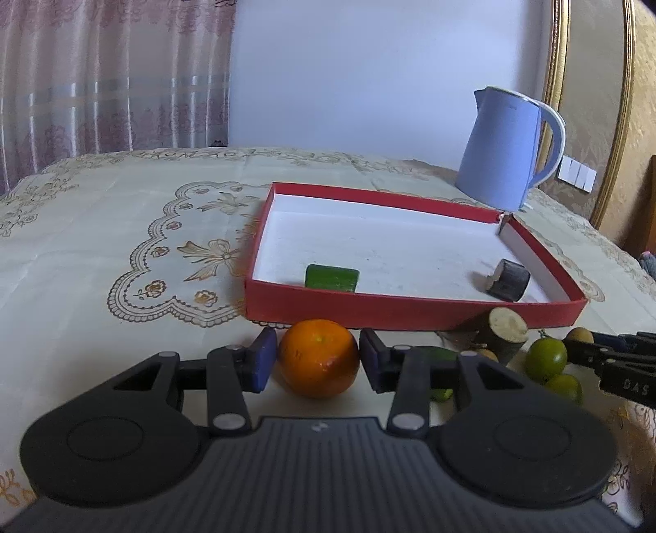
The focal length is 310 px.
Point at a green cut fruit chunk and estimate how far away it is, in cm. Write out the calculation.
Position in the image: (320, 276)
Endpoints: (305, 275), (357, 281)
Apparent size = √((357 - 305)² + (281 - 275)²) = 52 px
Actual size ≈ 3.4 cm
Distance from the camera = focal length · actual size / apparent size = 310 · 3.4 / 52 = 20.3 cm
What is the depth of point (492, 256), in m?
0.325
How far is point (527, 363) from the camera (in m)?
0.177
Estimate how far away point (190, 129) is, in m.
1.082
